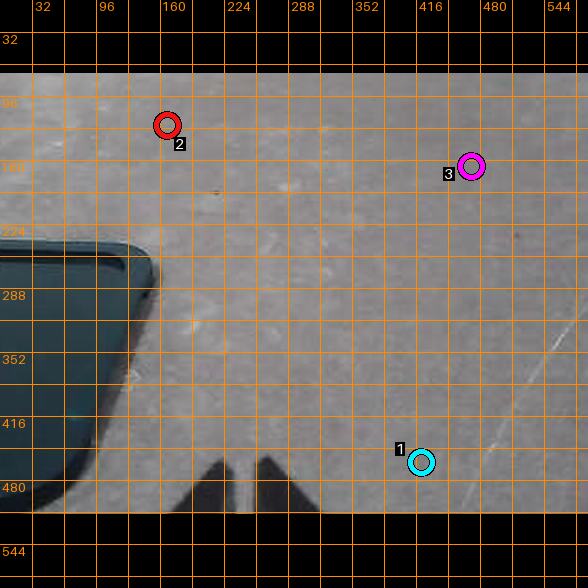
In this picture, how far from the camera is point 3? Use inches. approx. 19.2 inches
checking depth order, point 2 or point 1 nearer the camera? point 1
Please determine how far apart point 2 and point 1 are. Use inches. approx. 12.8 inches
